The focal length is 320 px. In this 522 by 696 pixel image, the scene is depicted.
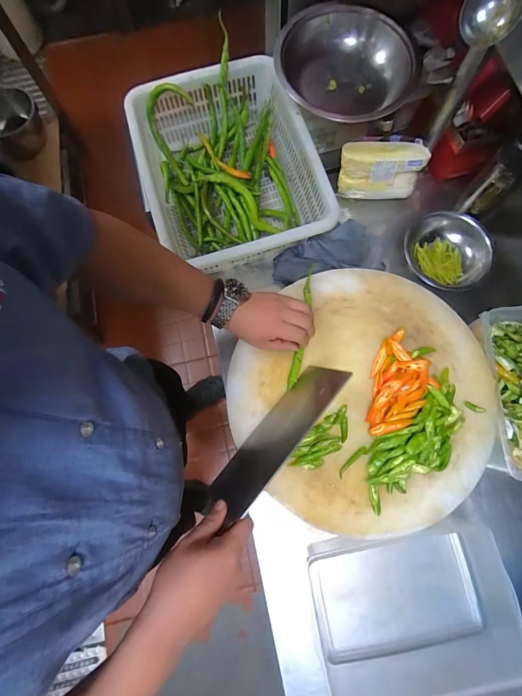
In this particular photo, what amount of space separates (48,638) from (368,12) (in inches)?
33.80

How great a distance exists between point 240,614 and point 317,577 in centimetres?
87.8

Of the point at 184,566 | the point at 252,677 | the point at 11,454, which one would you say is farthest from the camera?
the point at 252,677

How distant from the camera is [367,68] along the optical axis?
1.848 feet

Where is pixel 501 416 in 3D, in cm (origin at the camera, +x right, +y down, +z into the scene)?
(37.4, 10.7, 49.9)

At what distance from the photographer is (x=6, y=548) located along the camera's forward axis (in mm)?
189

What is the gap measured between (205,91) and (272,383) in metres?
0.551

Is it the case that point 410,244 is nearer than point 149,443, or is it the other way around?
point 149,443

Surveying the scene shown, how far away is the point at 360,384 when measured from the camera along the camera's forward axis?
506 mm

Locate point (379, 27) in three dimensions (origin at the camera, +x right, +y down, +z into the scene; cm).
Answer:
(19.3, -52.1, 51.9)

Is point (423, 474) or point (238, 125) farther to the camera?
point (238, 125)

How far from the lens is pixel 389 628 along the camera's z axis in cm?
49.7

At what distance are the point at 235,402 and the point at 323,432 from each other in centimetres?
14.4

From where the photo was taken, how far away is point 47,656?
0.668 ft

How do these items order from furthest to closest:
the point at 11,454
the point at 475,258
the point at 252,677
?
the point at 252,677, the point at 475,258, the point at 11,454

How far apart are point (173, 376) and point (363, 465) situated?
416mm

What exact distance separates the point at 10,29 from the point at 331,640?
6.146 feet

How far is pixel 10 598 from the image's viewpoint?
18.7cm

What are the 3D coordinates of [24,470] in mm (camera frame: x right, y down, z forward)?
(-157, 81, 212)

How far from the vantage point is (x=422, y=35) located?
587 millimetres

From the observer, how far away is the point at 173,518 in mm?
378

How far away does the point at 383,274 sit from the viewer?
52.7 cm

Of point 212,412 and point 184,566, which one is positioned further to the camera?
point 212,412
